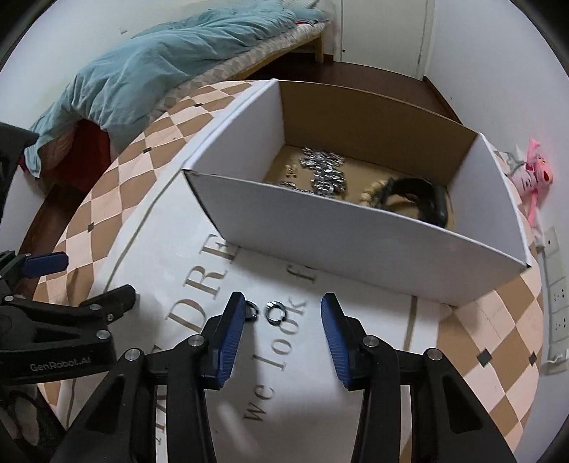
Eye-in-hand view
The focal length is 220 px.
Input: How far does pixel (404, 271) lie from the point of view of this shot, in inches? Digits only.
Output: 4.0
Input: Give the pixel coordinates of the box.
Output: (356, 232)
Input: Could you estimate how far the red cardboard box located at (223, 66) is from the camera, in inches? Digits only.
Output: Can't see any red cardboard box.
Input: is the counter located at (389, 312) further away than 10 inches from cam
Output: No.
